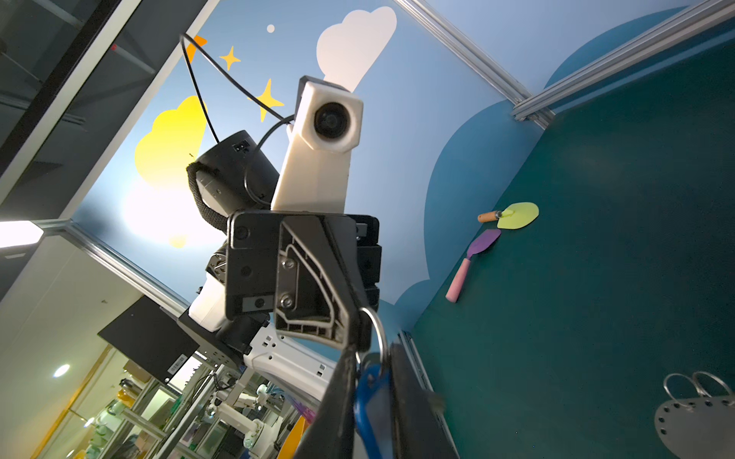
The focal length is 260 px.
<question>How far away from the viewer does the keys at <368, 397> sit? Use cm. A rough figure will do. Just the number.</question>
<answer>8</answer>
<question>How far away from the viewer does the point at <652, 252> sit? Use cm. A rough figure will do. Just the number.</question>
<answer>31</answer>
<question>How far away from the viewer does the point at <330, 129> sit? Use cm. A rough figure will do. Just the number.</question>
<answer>15</answer>
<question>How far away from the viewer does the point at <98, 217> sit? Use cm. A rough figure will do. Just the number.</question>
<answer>71</answer>
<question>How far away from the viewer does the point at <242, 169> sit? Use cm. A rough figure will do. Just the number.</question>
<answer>21</answer>
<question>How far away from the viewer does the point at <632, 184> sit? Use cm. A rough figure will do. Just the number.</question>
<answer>39</answer>
